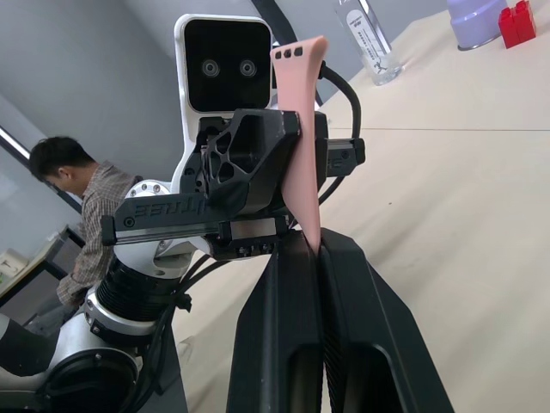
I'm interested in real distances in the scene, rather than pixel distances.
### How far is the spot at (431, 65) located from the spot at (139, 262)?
About 52.7 cm

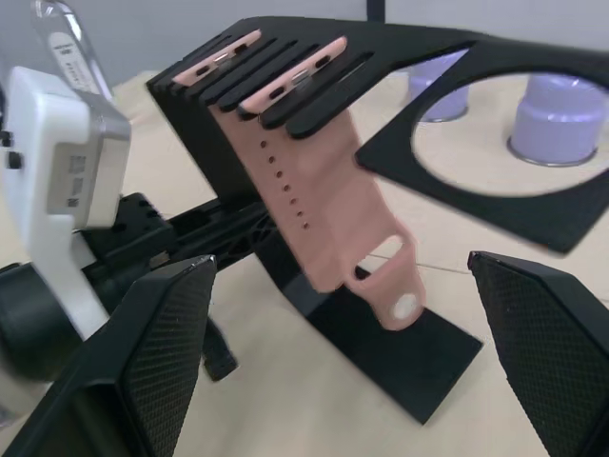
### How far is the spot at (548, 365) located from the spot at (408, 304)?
About 11.7 cm

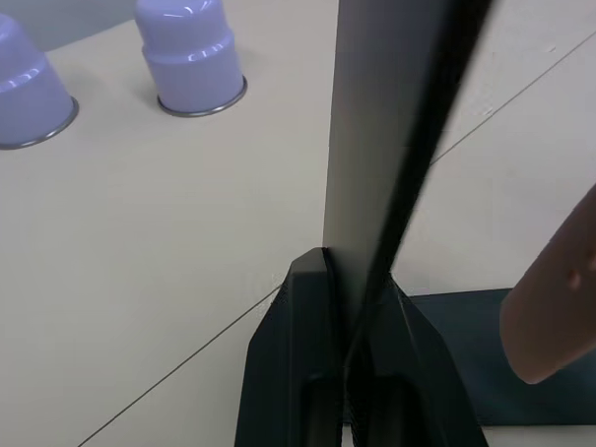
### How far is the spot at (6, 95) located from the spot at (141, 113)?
About 8.9 cm

